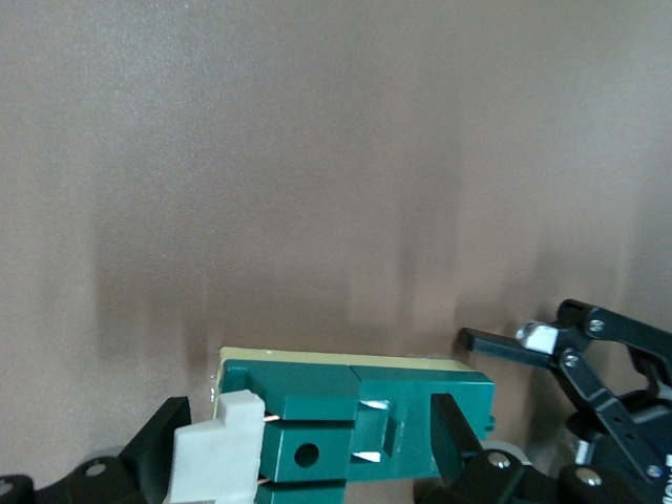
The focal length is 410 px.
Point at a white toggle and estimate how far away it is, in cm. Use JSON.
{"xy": [214, 462], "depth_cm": 12.4}
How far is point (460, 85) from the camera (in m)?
0.20
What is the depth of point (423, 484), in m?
0.21
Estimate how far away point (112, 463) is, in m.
0.11
